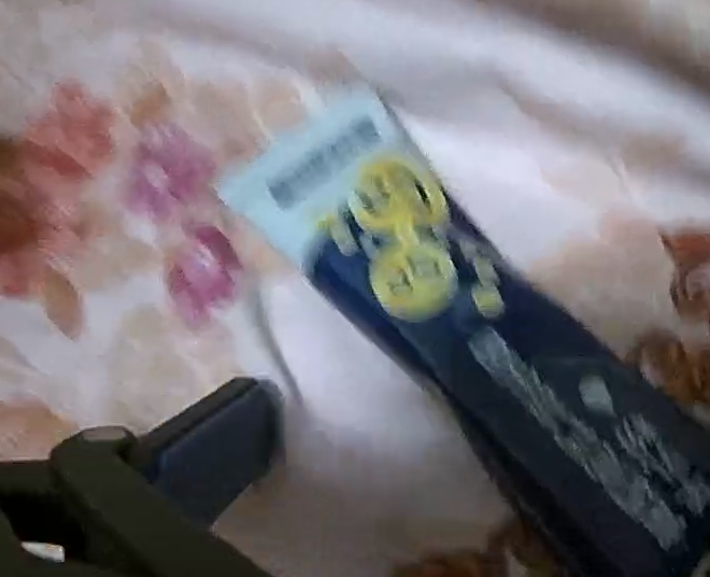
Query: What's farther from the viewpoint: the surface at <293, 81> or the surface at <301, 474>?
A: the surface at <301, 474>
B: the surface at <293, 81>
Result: B
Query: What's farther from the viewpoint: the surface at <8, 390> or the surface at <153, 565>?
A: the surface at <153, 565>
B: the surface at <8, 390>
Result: B
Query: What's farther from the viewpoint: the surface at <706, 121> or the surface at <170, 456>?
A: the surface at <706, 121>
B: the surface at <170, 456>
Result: A
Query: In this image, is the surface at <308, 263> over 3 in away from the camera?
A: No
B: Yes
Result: B
